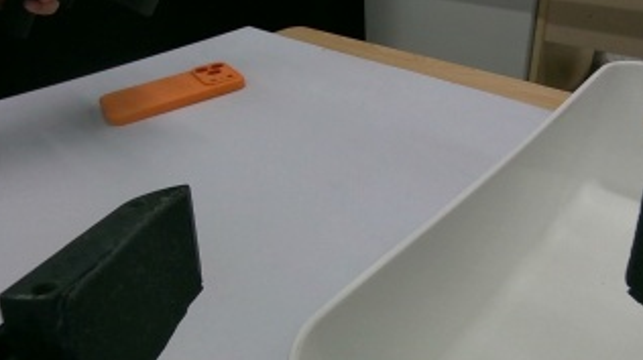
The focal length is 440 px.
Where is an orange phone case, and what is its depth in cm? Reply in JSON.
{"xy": [212, 80], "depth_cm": 51.1}
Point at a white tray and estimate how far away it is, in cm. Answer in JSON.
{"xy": [491, 322], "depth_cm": 22.9}
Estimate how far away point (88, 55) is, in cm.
101.9
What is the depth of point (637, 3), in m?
1.23
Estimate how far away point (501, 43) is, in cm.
153.8
